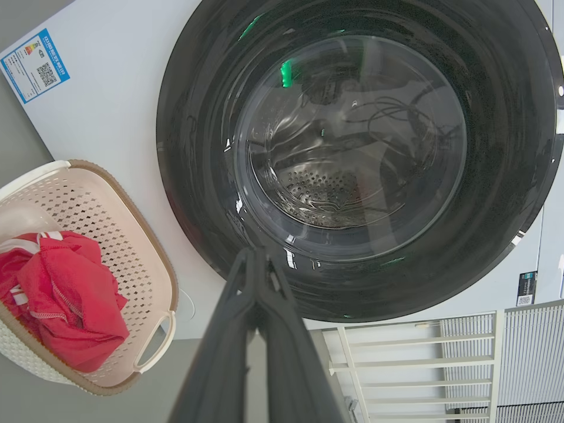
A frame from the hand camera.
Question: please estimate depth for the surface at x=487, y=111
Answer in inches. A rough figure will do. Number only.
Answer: 11

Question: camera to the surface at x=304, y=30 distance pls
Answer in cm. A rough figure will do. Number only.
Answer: 28

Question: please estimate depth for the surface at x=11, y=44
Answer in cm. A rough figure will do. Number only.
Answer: 35

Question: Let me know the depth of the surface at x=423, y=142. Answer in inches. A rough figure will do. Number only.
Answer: 13

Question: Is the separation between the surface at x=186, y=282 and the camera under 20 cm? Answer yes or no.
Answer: no

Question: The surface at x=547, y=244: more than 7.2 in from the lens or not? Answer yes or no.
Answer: yes

